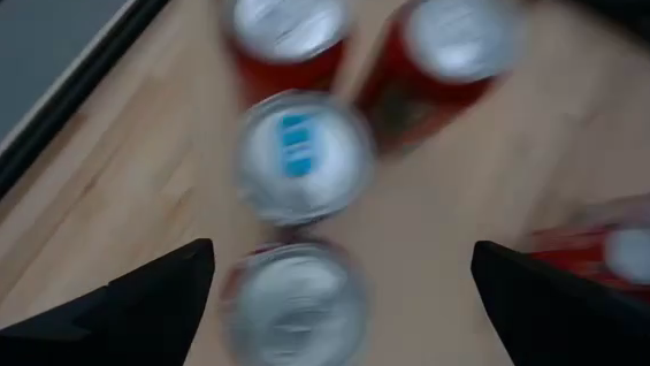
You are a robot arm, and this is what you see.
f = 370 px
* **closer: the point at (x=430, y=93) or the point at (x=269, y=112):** point at (x=269, y=112)
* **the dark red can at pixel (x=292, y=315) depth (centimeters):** 14.0
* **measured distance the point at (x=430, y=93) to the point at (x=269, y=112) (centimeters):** 8.8
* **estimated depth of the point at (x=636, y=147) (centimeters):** 50.0
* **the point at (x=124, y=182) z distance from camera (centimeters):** 39.9
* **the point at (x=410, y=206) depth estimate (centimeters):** 43.8
